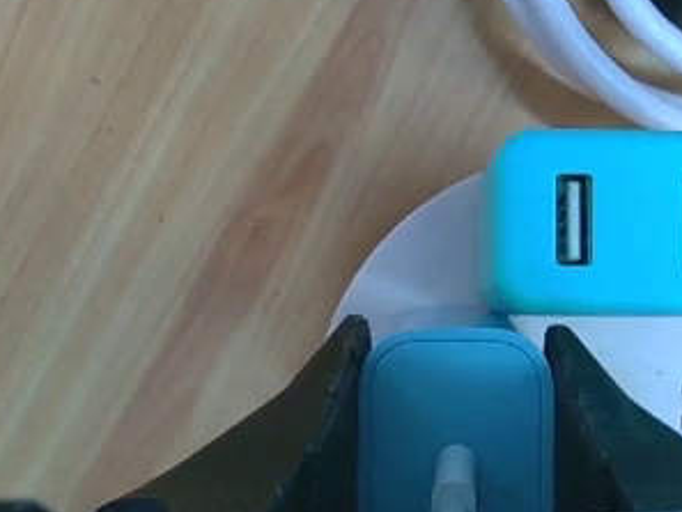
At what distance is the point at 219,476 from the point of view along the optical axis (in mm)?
88

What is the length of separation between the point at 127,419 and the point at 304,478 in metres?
0.134

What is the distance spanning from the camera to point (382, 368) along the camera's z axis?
0.120 metres

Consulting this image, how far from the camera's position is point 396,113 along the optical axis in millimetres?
202

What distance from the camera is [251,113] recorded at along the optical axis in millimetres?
203

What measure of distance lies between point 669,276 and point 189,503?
68 millimetres

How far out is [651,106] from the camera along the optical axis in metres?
0.182

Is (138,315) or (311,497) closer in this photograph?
(311,497)

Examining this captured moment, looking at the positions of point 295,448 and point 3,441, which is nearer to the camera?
point 295,448

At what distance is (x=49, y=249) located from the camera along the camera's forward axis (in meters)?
0.208

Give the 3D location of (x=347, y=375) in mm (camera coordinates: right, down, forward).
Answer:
(1, 15, 118)

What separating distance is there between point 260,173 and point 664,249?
110mm

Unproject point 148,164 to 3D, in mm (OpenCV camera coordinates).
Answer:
(-42, -20, 205)

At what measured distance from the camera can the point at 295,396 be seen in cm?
11.1

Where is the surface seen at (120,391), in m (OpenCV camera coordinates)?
(-0.049, 0.030, 0.212)

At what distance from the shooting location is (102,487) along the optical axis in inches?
8.49

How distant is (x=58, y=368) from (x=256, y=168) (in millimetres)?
63

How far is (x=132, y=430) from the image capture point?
21.3cm

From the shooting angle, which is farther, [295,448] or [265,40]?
[265,40]

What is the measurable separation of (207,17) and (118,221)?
49mm

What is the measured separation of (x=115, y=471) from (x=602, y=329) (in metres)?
0.119
